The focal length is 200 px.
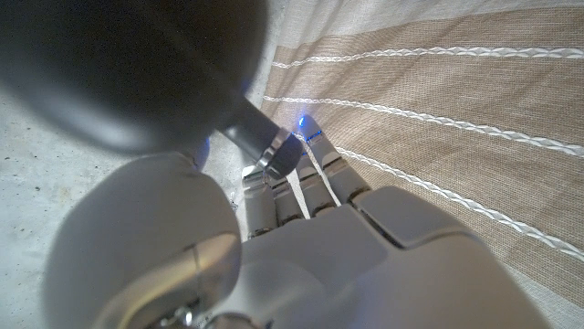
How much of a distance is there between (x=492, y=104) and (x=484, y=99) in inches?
0.51

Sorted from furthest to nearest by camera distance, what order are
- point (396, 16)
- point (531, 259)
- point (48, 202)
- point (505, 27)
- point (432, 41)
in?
point (48, 202)
point (396, 16)
point (432, 41)
point (505, 27)
point (531, 259)

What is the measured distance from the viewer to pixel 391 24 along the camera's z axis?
0.436 meters

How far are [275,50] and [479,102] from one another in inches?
23.86

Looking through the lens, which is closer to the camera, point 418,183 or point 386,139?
point 418,183

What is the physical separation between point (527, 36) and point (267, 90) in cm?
62.2

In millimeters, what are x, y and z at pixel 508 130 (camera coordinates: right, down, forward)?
(323, -52, 299)

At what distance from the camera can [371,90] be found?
1.497 ft

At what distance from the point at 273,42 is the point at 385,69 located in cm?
44.6

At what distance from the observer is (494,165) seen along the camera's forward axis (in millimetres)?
306

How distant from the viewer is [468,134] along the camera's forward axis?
33.0 cm

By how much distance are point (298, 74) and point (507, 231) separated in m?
0.549

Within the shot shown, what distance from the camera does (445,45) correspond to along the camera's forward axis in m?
0.360

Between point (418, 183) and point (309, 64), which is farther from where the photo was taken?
point (309, 64)

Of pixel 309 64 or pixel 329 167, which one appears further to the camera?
pixel 309 64

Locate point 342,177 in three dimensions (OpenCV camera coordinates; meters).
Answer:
(0.030, 0.004, 0.110)

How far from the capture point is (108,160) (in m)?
0.619

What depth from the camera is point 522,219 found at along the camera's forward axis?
0.924 ft

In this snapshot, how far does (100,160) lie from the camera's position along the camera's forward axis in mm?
609

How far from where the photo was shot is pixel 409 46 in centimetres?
40.4

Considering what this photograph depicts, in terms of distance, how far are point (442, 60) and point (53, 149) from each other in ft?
2.996

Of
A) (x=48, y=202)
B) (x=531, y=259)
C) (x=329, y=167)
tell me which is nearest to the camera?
(x=329, y=167)

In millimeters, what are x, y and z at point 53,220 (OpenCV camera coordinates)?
(-690, 139, 604)
